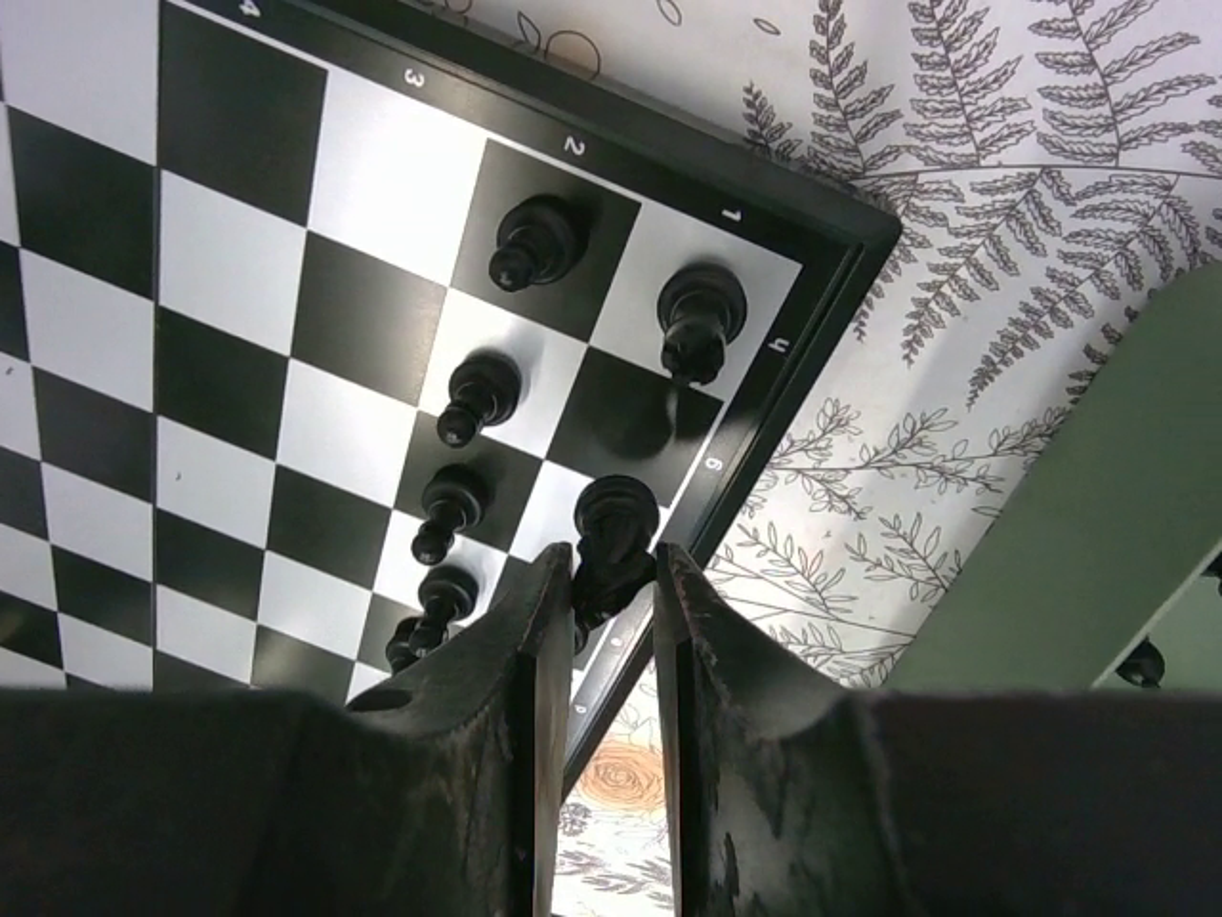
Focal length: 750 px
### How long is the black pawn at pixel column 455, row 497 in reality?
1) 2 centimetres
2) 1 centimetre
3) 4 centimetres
1)

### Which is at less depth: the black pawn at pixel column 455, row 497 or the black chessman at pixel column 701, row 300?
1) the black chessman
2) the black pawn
1)

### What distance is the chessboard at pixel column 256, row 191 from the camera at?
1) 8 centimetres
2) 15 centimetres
2)

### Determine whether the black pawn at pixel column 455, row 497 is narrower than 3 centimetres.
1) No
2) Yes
2)

